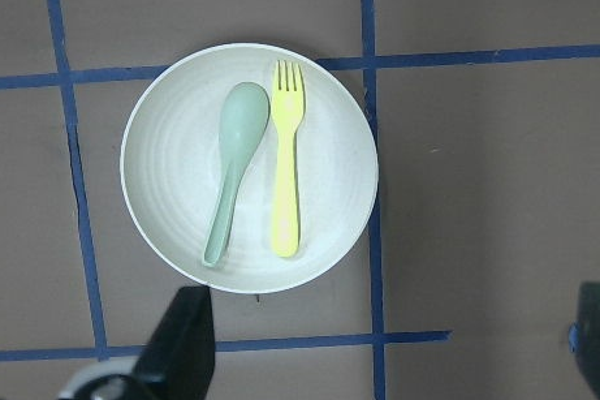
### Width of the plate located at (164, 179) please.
20.0 centimetres

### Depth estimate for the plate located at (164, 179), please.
49.1 centimetres

